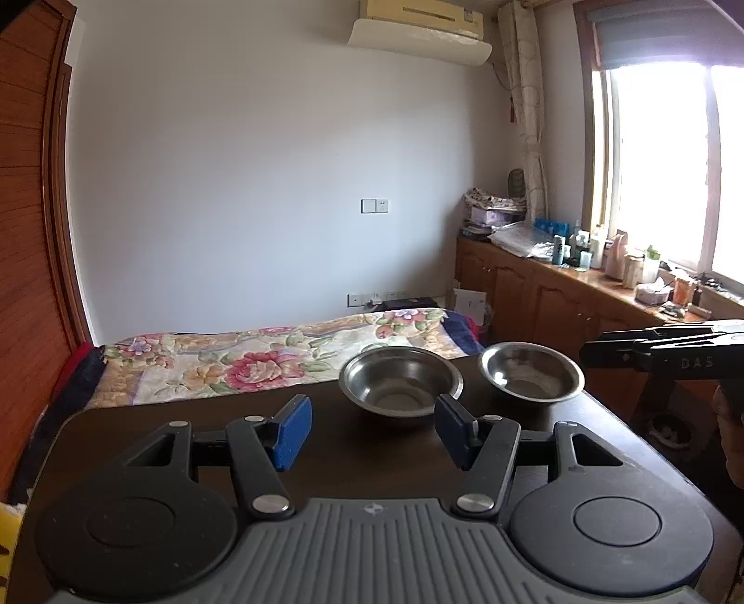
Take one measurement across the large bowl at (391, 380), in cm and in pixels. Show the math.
True size ~ 12.8 cm
Edge pixels: (339, 382), (462, 382)
Size in the image = 462 - 339 = 123 px
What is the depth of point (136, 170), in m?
1.459
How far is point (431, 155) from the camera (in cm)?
194.8
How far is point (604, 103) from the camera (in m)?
1.295
